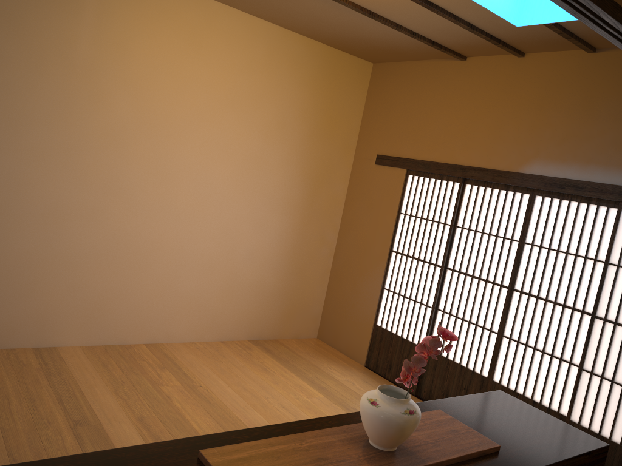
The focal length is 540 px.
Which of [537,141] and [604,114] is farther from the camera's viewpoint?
[537,141]

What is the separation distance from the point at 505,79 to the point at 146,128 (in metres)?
3.01

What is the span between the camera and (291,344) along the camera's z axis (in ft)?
18.3

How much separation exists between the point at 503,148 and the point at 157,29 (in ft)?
9.78

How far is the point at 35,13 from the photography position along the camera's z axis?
3841mm

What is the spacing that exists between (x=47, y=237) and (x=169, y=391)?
1516 mm

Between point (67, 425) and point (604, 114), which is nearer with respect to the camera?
point (67, 425)

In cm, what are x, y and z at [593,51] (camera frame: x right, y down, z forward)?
(203, -119, 387)

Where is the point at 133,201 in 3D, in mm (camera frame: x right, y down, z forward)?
(-1487, -131, 4505)

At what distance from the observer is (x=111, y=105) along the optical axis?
4.26m

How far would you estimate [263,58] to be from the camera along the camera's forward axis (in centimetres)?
498

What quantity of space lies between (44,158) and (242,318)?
2.37 metres

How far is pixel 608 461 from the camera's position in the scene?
11.6ft

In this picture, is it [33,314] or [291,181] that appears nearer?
[33,314]

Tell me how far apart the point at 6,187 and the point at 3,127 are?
434 mm

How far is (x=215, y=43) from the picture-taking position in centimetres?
468

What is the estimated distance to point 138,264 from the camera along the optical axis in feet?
15.2

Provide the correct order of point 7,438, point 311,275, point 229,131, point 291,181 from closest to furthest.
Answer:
point 7,438, point 229,131, point 291,181, point 311,275

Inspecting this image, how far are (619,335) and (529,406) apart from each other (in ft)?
11.7

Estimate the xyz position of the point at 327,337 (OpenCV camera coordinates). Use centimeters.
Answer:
(18, 130, 586)

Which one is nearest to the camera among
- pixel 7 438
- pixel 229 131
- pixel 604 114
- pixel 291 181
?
pixel 7 438

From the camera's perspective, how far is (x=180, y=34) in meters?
4.48

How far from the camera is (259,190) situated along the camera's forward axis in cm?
522
